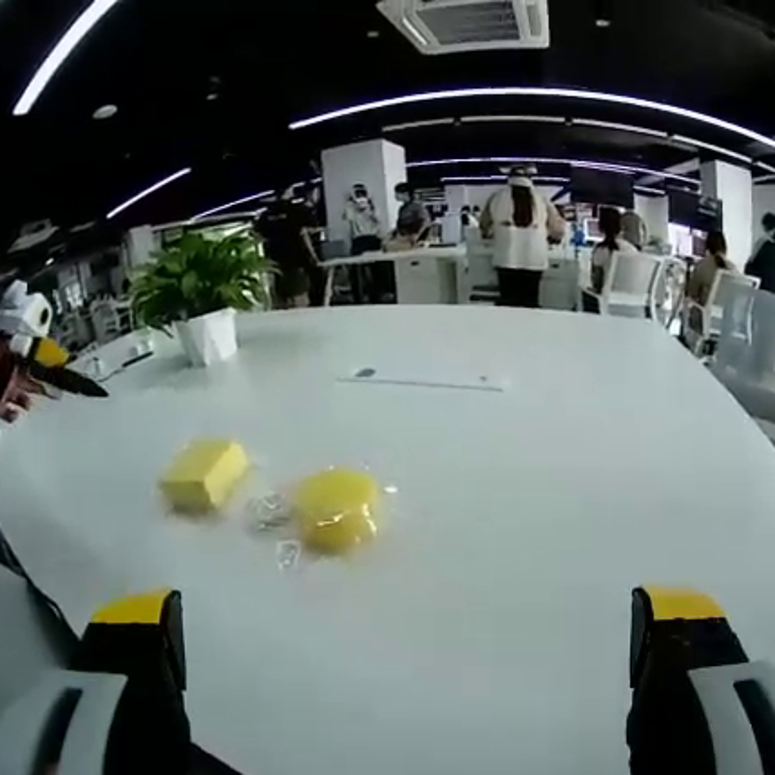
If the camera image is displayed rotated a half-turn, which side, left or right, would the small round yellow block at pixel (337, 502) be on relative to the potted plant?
left

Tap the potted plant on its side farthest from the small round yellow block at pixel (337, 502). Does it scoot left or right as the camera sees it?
right

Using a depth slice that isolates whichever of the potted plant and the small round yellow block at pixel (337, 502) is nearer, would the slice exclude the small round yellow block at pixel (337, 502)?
no

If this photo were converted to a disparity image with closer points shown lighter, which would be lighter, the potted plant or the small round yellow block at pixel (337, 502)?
the small round yellow block

